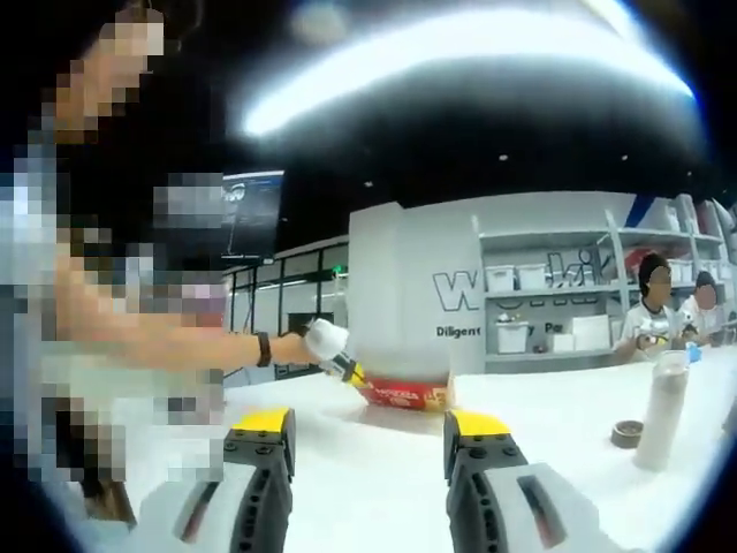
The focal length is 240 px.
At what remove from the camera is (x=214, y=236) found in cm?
71.1

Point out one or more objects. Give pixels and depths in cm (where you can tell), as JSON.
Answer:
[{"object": "tall white bottle", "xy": [660, 414]}, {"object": "box", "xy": [404, 394], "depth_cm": 55.7}, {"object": "small dark bowl", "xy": [629, 433]}]

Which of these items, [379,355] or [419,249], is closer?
[379,355]

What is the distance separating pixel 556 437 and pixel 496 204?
2.94 metres

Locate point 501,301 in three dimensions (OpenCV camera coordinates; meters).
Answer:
(1.458, 0.030, 2.436)

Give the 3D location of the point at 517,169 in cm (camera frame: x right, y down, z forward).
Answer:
(163.3, -142.6, 206.4)

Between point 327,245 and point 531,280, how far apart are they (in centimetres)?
339.2

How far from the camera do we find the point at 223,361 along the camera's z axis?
0.38 meters

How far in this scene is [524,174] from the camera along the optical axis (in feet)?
6.91

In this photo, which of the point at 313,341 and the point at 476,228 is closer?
the point at 313,341

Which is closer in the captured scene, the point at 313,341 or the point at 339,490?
the point at 339,490

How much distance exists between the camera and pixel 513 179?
223.0 cm

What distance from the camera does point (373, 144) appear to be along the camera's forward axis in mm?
2056

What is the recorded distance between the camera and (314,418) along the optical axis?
534mm

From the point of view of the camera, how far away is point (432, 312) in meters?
2.85

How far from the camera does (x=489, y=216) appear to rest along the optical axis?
2.61 m

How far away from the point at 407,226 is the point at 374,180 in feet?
2.59

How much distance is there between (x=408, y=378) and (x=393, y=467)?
243 millimetres
